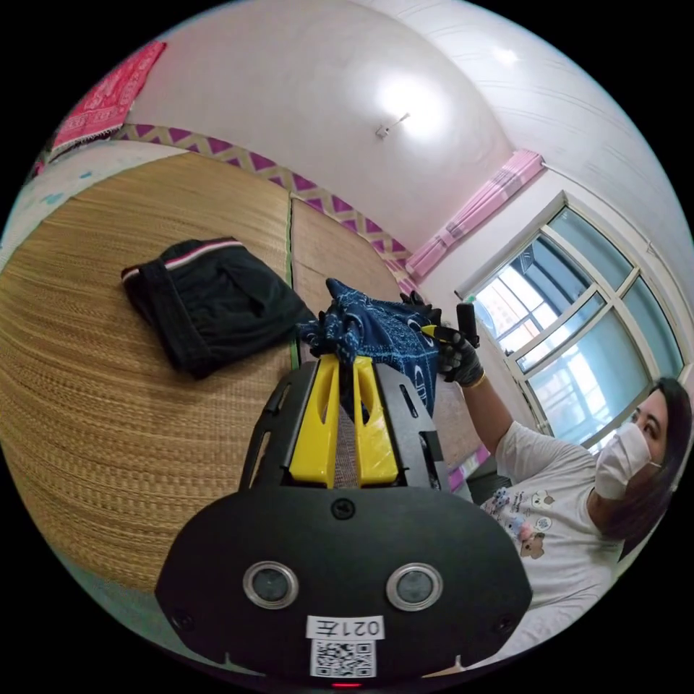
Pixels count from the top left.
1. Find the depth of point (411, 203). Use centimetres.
190
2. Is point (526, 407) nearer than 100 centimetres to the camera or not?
No.
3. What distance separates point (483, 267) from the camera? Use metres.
1.89
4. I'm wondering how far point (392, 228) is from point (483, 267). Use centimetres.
118
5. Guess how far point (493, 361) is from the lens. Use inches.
66
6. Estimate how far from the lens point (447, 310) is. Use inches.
83
